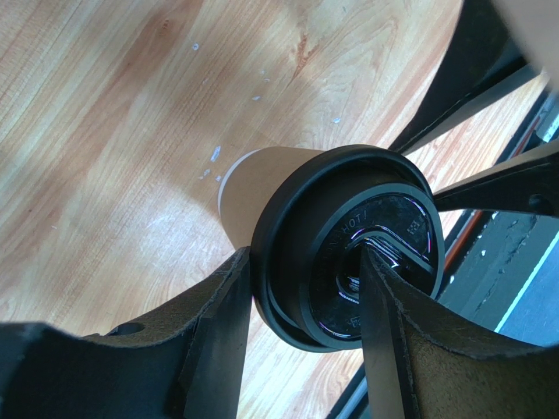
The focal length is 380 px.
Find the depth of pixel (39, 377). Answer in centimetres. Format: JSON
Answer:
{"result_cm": 3.7}
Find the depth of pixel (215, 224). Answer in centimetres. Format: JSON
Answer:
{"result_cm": 22.2}
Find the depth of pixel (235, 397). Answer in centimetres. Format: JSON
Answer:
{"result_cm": 11.3}
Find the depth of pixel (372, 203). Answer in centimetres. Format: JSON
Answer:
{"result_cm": 13.3}
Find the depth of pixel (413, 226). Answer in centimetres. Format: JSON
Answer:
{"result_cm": 14.4}
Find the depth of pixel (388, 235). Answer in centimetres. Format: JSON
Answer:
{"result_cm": 14.0}
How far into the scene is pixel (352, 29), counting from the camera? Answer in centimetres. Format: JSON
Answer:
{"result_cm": 22.2}
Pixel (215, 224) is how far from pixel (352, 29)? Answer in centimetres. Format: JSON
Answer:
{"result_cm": 14.1}
